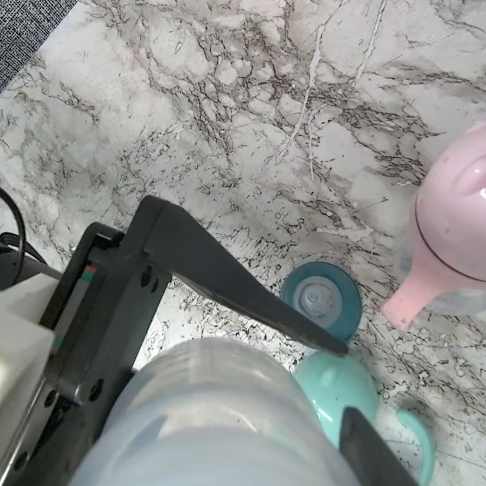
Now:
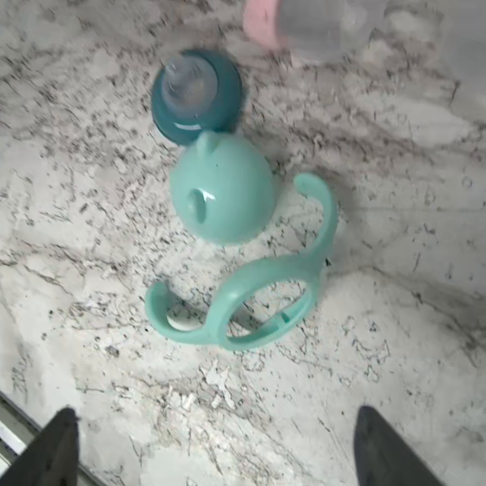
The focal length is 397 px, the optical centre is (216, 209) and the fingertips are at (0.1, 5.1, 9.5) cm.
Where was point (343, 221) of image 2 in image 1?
[438, 463]
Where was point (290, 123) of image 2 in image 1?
[400, 352]
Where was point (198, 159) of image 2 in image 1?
[320, 385]
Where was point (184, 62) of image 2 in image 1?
[316, 283]
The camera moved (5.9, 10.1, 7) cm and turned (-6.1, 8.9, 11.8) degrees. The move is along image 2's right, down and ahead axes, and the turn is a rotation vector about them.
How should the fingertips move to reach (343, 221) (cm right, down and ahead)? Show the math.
Same point in image 1: (438, 463)
Lens distortion: small, but non-square pixels can throw off triangulation
Estimated depth ≈ 25.8 cm
Right of the camera = (x − centre x) × depth ÷ focal length = (343 − 216) × 25.8 ÷ 397 = 8.3 cm
Down from the camera = (y − centre y) × depth ÷ focal length = (221 − 209) × 25.8 ÷ 397 = 0.8 cm
From the fingertips = (right, down, depth) − fingertips = (8.3, 0.8, 25.8) − (0.1, 5.1, 9.5) = (8.2, -4.3, 16.3) cm
Is that point where the fingertips would close? no
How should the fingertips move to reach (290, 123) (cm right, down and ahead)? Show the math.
Same point in image 1: (400, 352)
Lens distortion: small, but non-square pixels can throw off triangulation
Estimated depth ≈ 27.6 cm
Right of the camera ≈ 5.2 cm
Down from the camera ≈ -5.6 cm
From the fingertips = (right, down, depth) − fingertips = (5.2, -5.6, 27.6) − (0.1, 5.1, 9.5) = (5.1, -10.7, 18.1) cm
Is that point where the fingertips would close? no
